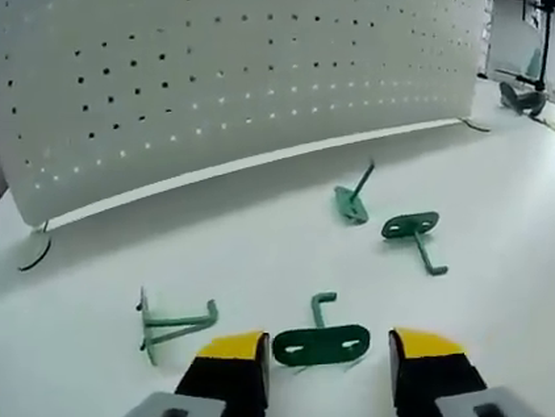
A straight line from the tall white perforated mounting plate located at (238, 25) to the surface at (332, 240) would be 204 millimetres long.
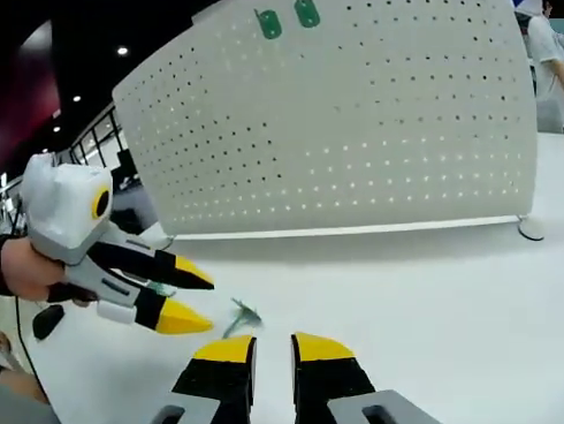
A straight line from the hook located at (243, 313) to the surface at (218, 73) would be 323 millimetres long.
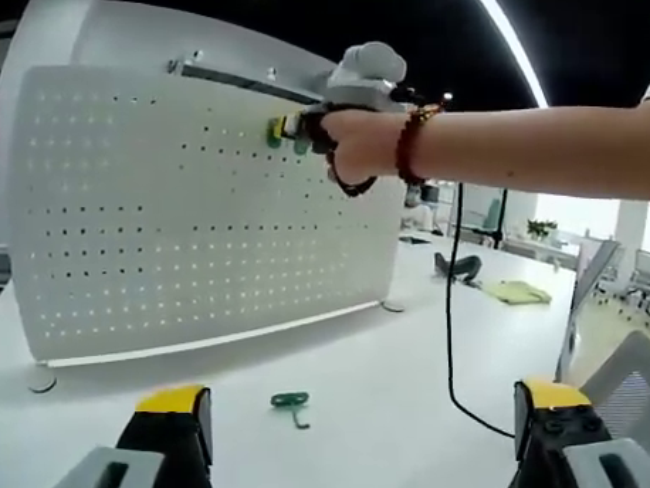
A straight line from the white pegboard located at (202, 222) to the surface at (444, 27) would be 3437 millimetres long.
